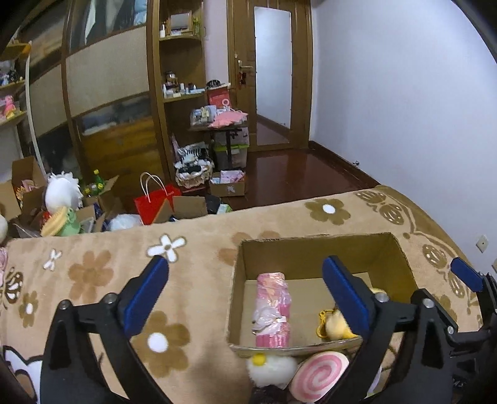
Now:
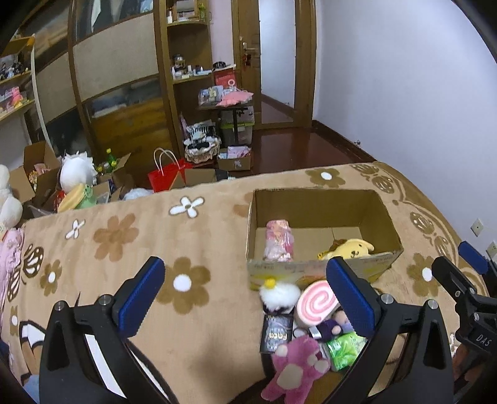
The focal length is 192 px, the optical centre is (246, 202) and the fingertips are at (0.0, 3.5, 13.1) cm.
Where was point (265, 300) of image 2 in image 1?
[252, 376]
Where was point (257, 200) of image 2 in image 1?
[244, 252]
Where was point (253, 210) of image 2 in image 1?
[240, 263]
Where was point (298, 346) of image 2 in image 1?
out of view
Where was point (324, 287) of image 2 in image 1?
[327, 360]
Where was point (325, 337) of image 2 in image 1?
out of view
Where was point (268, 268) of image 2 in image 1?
[256, 351]
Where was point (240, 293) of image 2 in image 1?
[224, 360]
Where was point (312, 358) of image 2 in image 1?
out of view
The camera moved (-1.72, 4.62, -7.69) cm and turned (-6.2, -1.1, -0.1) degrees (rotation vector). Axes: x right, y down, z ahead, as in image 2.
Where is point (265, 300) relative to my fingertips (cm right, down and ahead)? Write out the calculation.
Same point in image 1: (252, 376)
Lens distortion: too large to triangulate
Depth by eye ≈ 25.7 cm
Right of the camera ≈ 2.8 cm
Down from the camera ≈ 14.4 cm
Offset = (right, down, depth) − fingertips = (2.8, 14.4, 25.7) − (0.0, 3.5, 13.1) = (2.8, 10.9, 12.6) cm
Would closing now pinch that exact spot? no
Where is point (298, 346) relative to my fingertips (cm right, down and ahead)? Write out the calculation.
Same point in image 1: out of view, so can't triangulate
Depth by eye ≈ 19.3 cm
Right of the camera ≈ 6.9 cm
Down from the camera ≈ 18.8 cm
Offset = (right, down, depth) − fingertips = (6.9, 18.8, 19.3) − (0.0, 3.5, 13.1) = (6.9, 15.3, 6.2) cm
Would closing now pinch that exact spot? no
